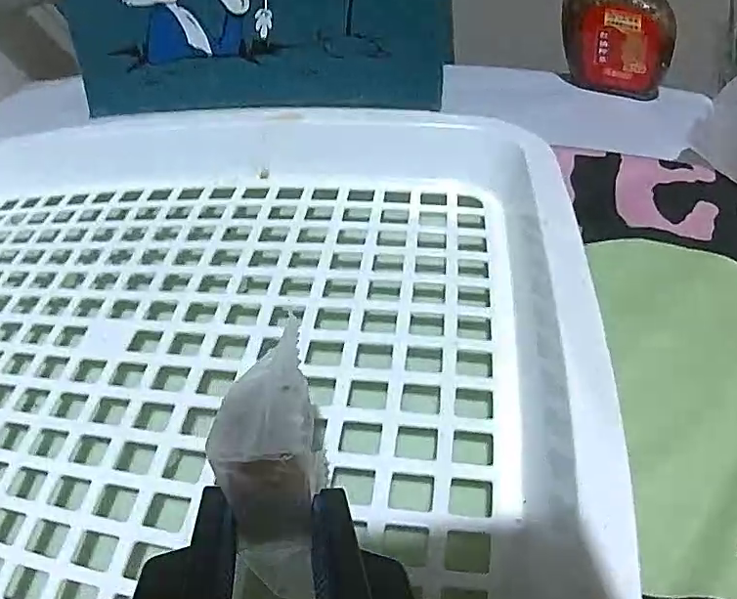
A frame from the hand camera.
3D dist the spot at (436, 549) to the red-lidded jar at pixel (622, 23): 36.3 centimetres
further back: the red-lidded jar at pixel (622, 23) or the spot at (436, 549): The red-lidded jar at pixel (622, 23)
viewer distance to the spot at (664, 14): 34.5 centimetres
